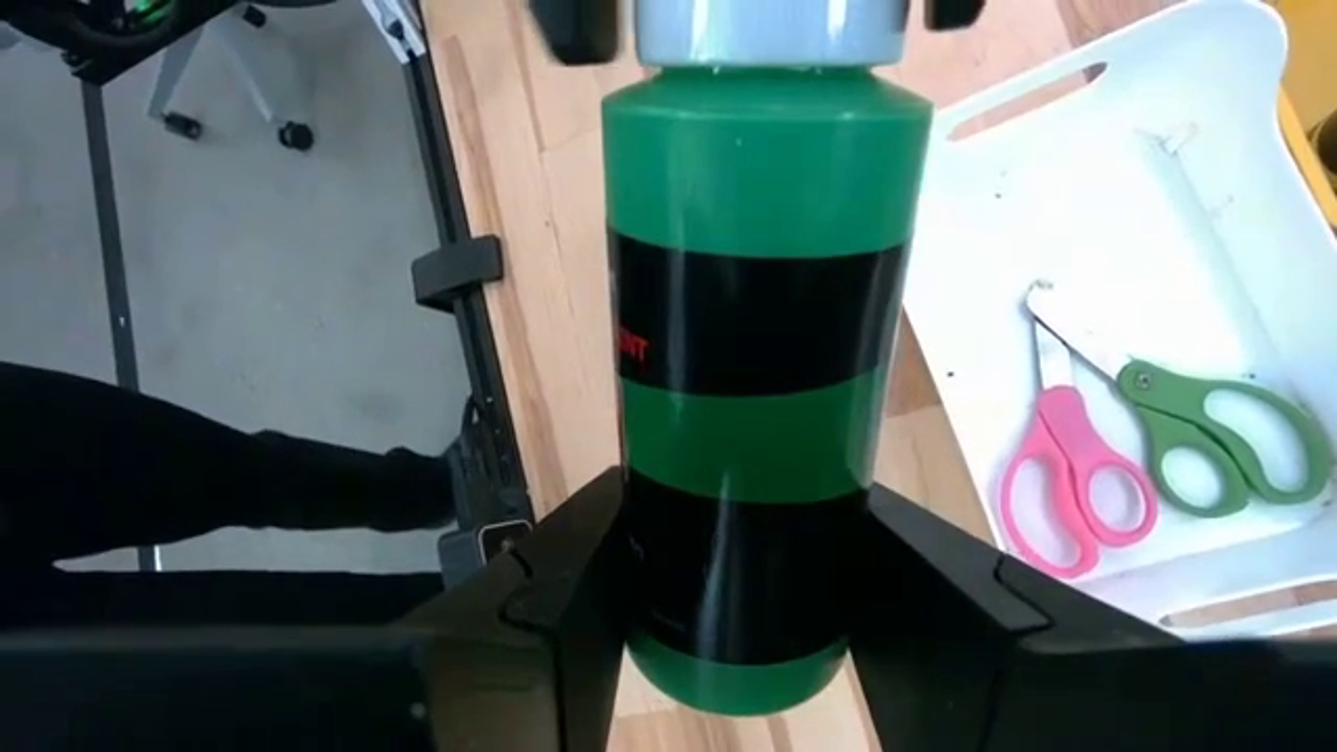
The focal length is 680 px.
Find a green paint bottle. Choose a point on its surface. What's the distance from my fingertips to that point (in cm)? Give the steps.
Where the fingertips would meet: pixel (735, 496), depth ~ 10.9 cm
Green paint bottle: pixel (763, 314), depth ~ 6.5 cm
Forward = object depth - fingertip depth = 6.5 - 10.9 = -4.4 cm
Right of the fingertips ~ -0.2 cm
Down from the fingertips ~ -2.5 cm
Distance = sqrt(forward**2 + right**2 + down**2) = sqrt((-4.4)**2 + (-0.2)**2 + (-2.5)**2) = 5.1 cm
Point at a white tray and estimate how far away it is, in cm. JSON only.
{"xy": [1139, 314], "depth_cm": 28.5}
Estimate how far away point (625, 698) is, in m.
0.35
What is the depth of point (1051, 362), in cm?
29.3
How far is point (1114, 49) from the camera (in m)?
0.23
